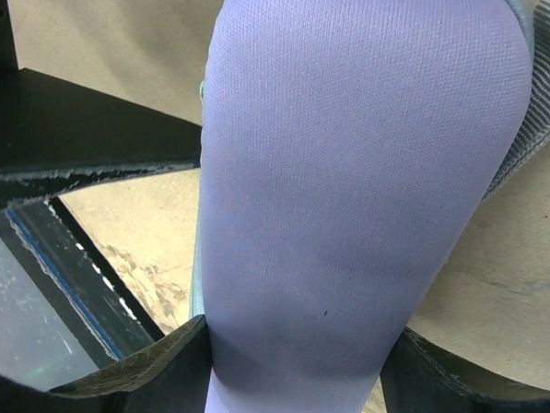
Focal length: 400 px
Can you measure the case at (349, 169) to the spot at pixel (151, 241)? About 18.8 cm.
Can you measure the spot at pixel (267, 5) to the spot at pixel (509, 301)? About 11.8 cm.
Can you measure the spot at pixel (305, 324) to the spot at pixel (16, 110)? About 10.6 cm.
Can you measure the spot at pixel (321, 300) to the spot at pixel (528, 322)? About 7.9 cm.
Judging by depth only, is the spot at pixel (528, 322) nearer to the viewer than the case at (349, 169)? no
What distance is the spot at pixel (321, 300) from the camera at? Estimated at 9.8 cm.
